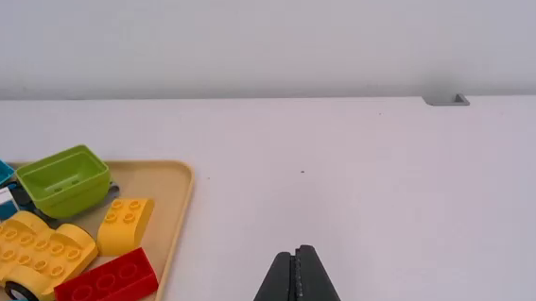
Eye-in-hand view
(1) From fingertips to the wooden-coloured tray located at (168, 198), what's the distance? Report lengths in m.
Solution: 0.313
(2) How far is the fingertip position from the black wheel located at (21, 292)? Report lengths in m.
Solution: 0.270
(3) gripper-frame offset to the long red block located at (106, 288)? Report lengths in m. Positive means left and up and forward.
Solution: (0.137, -0.145, 0.120)
(4) Give the lateral move that would center the gripper on the yellow block located at (121, 228). Report lengths in m. Positive means left.
Solution: 0.150
